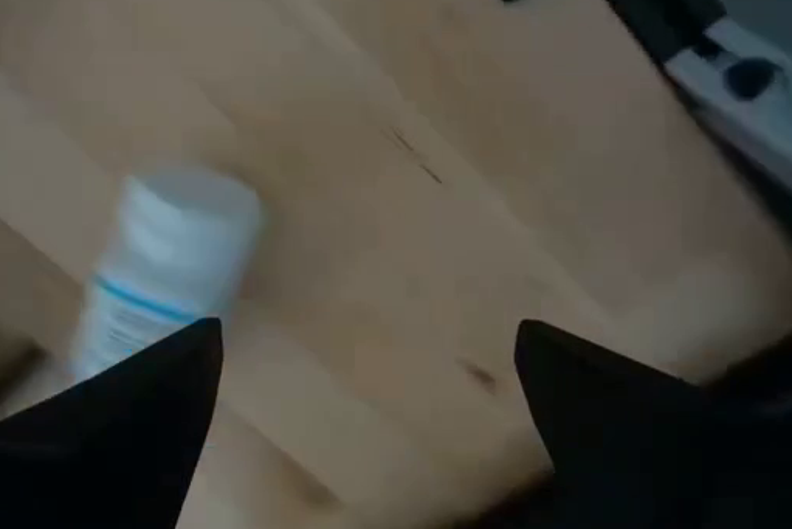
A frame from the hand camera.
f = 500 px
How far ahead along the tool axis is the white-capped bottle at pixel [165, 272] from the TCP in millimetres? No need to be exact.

Approx. 38 millimeters.

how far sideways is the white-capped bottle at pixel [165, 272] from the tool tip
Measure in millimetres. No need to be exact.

Left by 59 millimeters.

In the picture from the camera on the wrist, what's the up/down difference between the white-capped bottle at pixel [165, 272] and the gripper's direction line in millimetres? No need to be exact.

Up by 3 millimeters.

